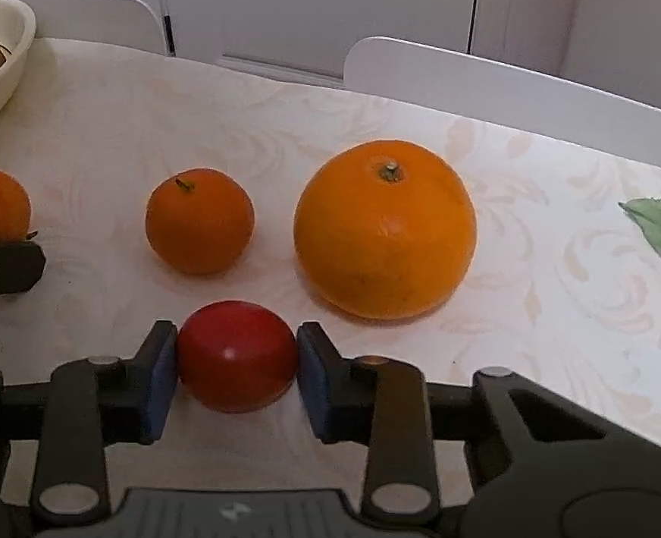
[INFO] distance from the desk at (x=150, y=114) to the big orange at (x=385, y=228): 14.9 centimeters
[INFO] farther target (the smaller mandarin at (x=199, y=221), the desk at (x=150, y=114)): the desk
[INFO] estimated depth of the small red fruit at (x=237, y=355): 13.0 centimeters
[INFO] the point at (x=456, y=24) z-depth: 106.6 centimeters
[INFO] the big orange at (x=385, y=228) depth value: 15.9 centimeters
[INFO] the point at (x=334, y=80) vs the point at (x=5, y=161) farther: the point at (x=334, y=80)
